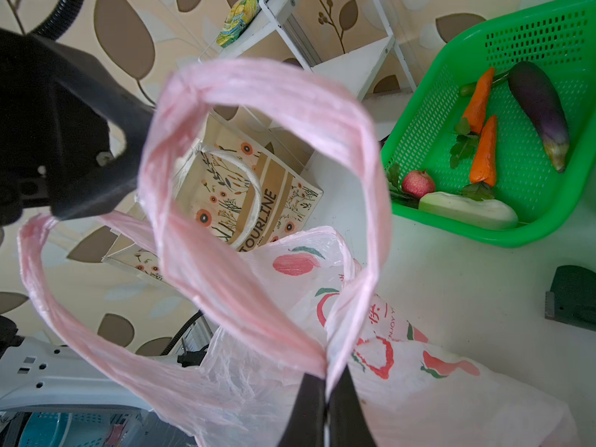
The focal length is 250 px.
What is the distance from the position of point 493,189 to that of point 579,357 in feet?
0.713

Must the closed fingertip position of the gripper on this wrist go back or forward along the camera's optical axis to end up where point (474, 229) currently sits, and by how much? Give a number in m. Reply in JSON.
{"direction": "forward", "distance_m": 0.170}

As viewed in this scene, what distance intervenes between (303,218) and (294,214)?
28 millimetres

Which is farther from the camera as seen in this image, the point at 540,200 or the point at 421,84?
the point at 421,84

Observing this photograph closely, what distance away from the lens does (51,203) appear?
0.408 feet

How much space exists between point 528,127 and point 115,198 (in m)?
0.519

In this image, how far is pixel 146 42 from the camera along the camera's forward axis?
0.569 meters

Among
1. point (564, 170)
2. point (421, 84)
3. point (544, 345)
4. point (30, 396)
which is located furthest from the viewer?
point (421, 84)

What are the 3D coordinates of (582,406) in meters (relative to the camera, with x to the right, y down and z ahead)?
(0.274, 0.167, 0.214)

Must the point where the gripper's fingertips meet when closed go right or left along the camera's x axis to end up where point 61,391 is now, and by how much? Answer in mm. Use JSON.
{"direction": "left", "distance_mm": 287}

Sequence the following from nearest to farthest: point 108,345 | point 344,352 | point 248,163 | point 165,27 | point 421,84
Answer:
1. point 344,352
2. point 108,345
3. point 421,84
4. point 248,163
5. point 165,27

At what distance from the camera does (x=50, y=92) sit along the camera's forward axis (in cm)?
11.0

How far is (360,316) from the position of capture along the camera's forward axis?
0.077m

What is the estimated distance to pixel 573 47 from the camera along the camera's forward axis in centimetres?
32.6

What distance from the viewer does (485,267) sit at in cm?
32.0

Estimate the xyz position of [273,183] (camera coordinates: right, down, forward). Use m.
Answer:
(-0.050, -0.087, 0.576)

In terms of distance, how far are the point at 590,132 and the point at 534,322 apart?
20.2 centimetres

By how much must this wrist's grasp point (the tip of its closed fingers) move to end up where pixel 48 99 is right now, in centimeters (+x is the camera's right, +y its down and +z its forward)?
(-10.9, -9.5, 1.6)

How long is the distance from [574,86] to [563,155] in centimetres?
13.7

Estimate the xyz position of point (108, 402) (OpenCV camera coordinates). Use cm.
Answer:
(-24.2, 21.6, 36.0)

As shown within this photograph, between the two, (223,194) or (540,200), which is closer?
(540,200)

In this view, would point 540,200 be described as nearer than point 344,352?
No

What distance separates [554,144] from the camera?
0.298m

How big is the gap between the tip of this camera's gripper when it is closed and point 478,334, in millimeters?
308

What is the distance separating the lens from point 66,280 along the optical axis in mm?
603

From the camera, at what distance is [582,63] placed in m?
0.326

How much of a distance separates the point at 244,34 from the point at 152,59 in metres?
0.253
